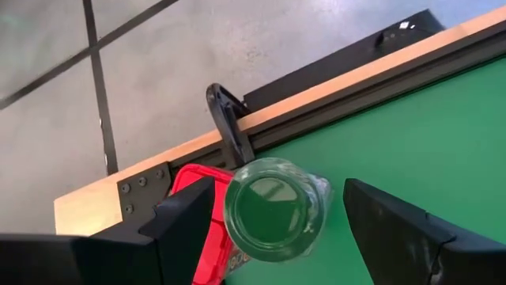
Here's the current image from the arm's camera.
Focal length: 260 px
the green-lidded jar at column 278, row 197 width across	0.043 m.
